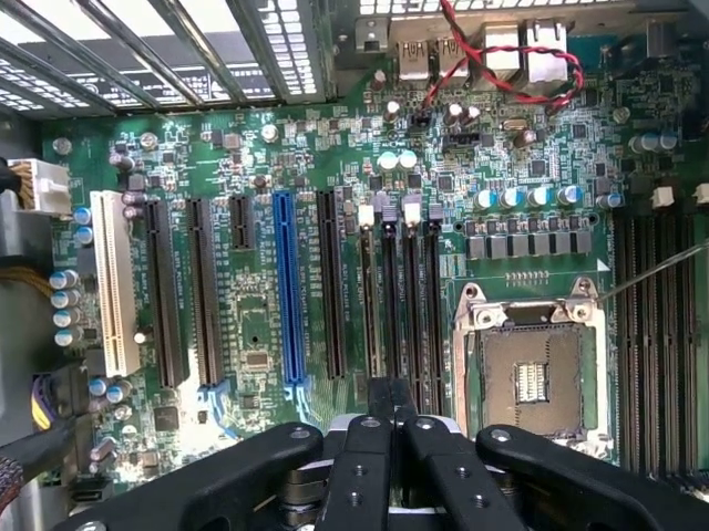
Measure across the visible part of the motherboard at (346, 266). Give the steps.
Real span: about 27.2 cm
Opposite edges: (59, 287), (617, 248)
Span in pixels = sqrt((617 - 59)^2 + (287 - 248)^2) = 559 px
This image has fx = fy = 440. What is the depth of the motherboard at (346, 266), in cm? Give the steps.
Distance from the camera = focal length * real span / span in pixels = 440 * 27.2 / 559 = 21.4 cm
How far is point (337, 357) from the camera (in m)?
0.21
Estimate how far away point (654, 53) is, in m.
0.19
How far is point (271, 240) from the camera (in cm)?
21.4
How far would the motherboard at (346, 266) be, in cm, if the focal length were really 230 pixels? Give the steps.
Distance from the camera = focal length * real span / span in pixels = 230 * 27.2 / 559 = 11.2 cm
